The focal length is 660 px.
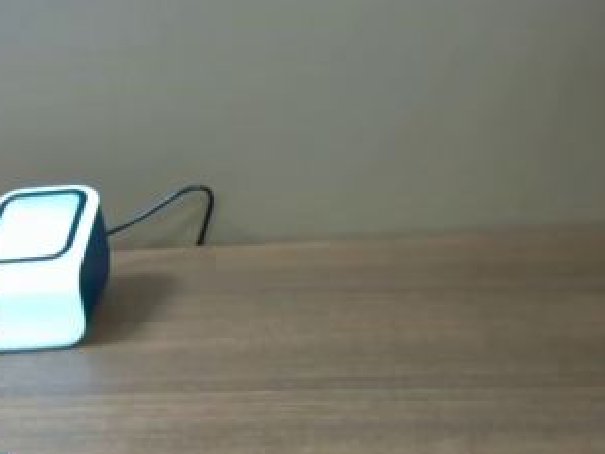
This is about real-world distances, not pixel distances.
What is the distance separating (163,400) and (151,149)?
0.27m

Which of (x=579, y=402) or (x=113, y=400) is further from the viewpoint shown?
(x=113, y=400)

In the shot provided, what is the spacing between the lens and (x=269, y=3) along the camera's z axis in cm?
55.9

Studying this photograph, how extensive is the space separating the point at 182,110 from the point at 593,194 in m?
0.39

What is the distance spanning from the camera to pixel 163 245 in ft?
2.14

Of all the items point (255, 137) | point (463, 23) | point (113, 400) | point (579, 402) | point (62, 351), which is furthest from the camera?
point (255, 137)

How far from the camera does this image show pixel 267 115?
1.957 feet

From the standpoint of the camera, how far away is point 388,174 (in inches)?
24.10

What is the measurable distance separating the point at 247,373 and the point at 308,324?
0.07 metres

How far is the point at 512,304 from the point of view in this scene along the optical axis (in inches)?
19.49

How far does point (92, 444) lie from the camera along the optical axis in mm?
386

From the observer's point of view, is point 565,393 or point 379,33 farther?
point 379,33

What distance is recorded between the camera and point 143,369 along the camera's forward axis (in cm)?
45.5

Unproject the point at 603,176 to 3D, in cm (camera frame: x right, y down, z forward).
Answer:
(27.8, -4.7, 60.2)

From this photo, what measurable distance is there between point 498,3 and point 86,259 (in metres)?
0.39

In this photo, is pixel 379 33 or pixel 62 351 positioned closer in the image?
pixel 62 351

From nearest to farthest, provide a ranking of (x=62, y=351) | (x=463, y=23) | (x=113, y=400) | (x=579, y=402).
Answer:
(x=579, y=402) < (x=113, y=400) < (x=62, y=351) < (x=463, y=23)

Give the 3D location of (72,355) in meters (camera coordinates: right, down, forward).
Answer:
(-0.166, 0.094, 0.480)

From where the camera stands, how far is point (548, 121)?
58.5cm

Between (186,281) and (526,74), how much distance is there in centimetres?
34.4

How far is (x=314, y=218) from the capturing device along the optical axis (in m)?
0.63

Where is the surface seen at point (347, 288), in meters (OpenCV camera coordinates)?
(0.037, 0.051, 0.541)

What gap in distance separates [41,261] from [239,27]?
0.25 meters
